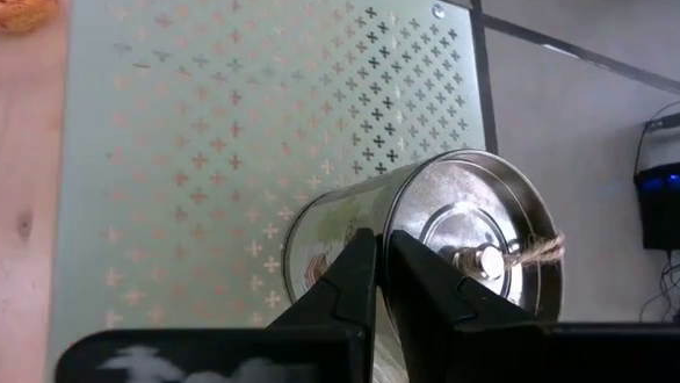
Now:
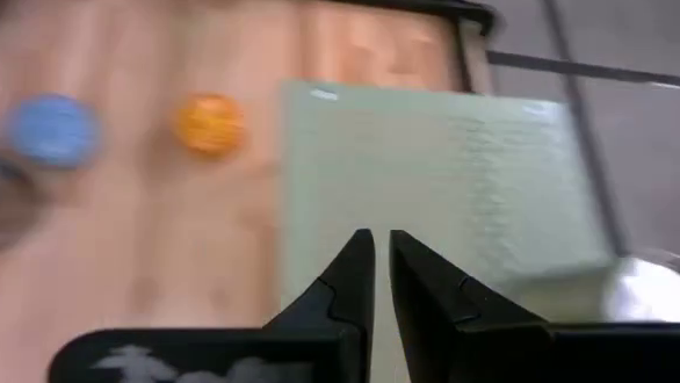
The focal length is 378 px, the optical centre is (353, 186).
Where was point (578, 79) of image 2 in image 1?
[481, 27]
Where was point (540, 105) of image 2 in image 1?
[446, 8]
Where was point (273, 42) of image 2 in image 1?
out of view
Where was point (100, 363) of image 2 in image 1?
on the gripper
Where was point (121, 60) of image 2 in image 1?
out of view
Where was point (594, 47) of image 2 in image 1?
out of view
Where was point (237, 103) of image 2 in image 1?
out of view
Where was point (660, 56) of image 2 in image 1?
[551, 19]
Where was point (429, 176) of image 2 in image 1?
[303, 72]
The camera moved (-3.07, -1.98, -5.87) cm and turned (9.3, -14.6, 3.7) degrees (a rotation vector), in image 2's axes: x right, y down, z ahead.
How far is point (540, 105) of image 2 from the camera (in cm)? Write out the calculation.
Same point in image 1: (446, 8)
Lens distortion: small
Corrected for the turn = (446, 8) rotated by (-9.3, 14.6, -3.7) degrees = (537, 57)
Parallax in y = 57 - 105 = -48 px
Pixels from centre = 57 - 186 = -129 px
Depth = (focal length * move down - pixels from centre * move ahead) / parallax = (378 * (-1.98) - (-129) * (-5.87)) / (-48) = (-748.44 - 757.23) / (-48) = -1505.67 / (-48) = 31.4 cm
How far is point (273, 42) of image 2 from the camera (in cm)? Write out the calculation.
Same point in image 1: out of view, so can't triangulate
Depth by eye ~ 44.8 cm
